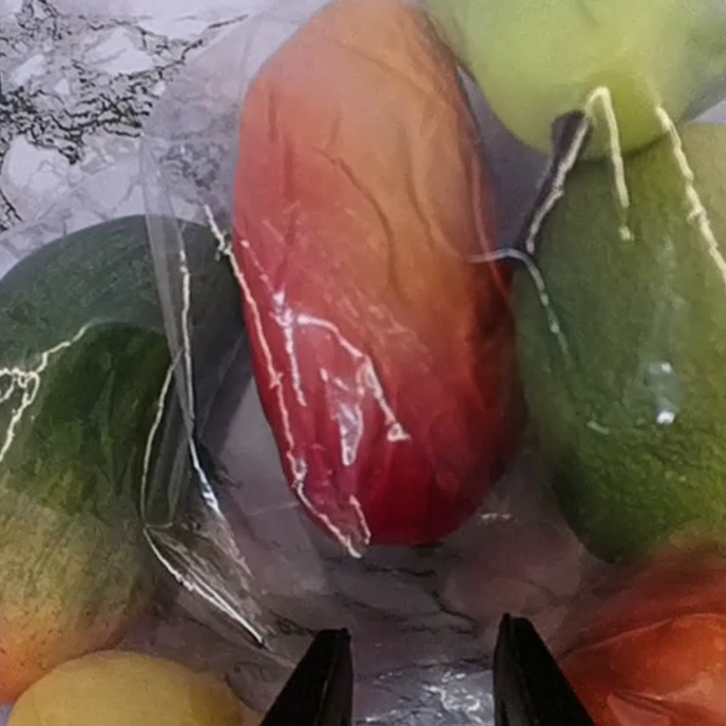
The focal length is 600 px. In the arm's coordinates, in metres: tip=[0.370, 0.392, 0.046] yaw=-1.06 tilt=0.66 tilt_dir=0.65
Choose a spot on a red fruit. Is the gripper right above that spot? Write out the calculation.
Red fruit: at (372, 267)
Going straight down, the gripper lands at: (434, 603)
Error right in the image ≈ -0.006 m
Error up in the image ≈ 0.062 m
Image right, in the arm's axes = (cos(yaw), sin(yaw)) = (cos(-1.06), sin(-1.06)) = (0.489, -0.872)
Image up, in the arm's axes = (-sin(yaw), cos(yaw)) = (0.872, 0.489)
Move = error right × image right + error up × image up = -0.006 × (0.489, -0.872) + 0.062 × (0.872, 0.489) = (0.051, 0.036) m
Goal = tip + move = (0.370, 0.392) + (0.051, 0.036) = (0.421, 0.428) m
Distance to move = √(0.051² + 0.036²) = 0.062 m
Lined up (within 0.02 m)? 0.062 ≥ 0.02, so no
